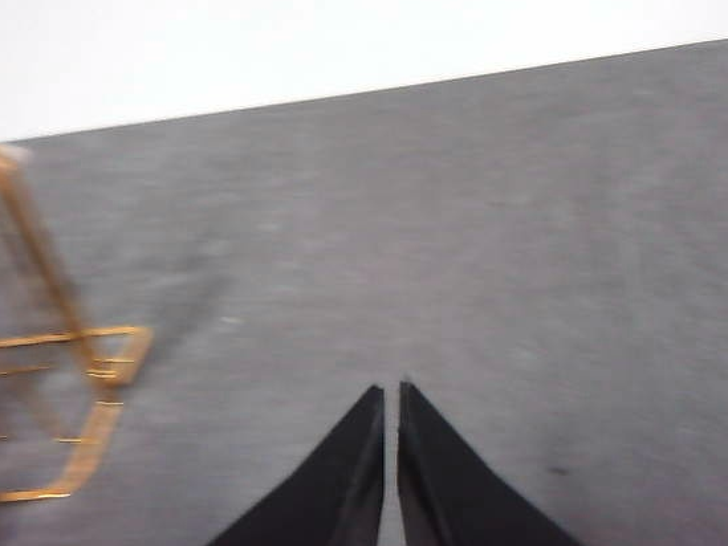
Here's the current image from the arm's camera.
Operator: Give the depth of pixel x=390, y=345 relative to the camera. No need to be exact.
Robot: 37 cm
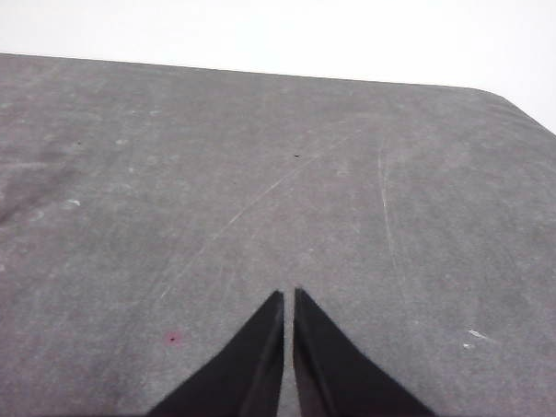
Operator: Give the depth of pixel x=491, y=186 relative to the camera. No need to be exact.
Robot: 43 cm
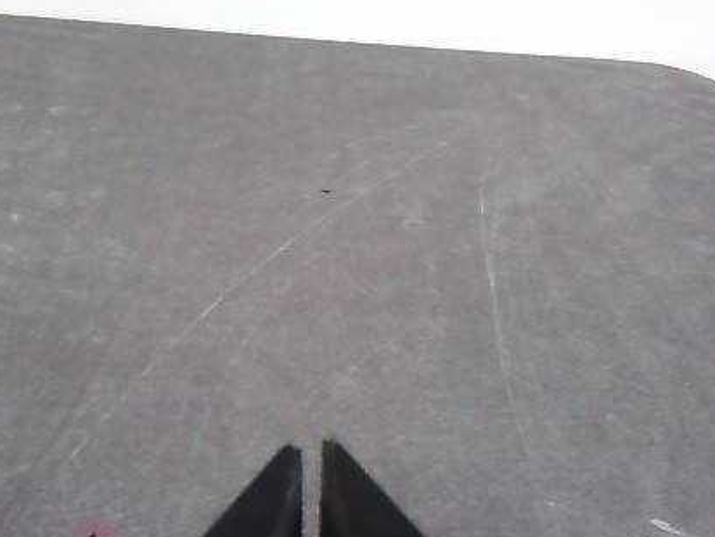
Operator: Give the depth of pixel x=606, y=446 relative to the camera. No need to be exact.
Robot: 31 cm
